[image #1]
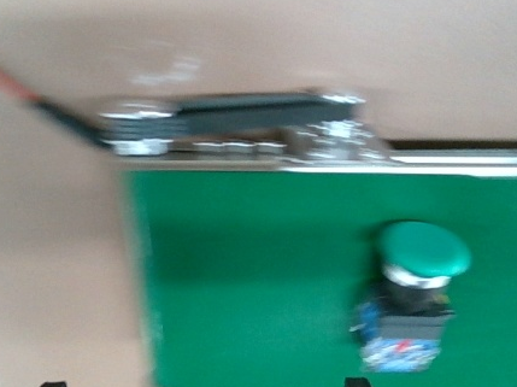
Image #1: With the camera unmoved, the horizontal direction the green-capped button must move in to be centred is left.
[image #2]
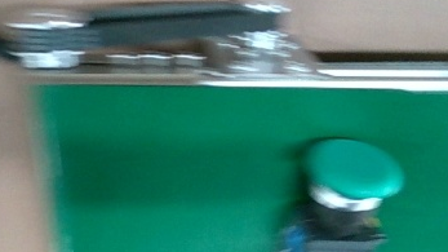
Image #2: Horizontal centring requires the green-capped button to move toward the left.
